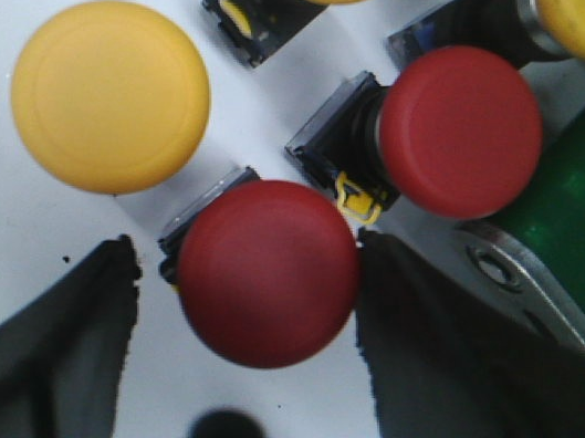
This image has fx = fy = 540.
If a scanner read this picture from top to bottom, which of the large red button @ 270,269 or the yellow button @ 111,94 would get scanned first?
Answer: The yellow button
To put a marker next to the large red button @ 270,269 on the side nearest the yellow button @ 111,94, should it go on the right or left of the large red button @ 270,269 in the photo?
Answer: Left
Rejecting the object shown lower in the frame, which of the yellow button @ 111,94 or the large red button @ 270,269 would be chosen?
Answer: The yellow button
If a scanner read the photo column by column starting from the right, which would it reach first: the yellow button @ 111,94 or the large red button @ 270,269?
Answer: The large red button
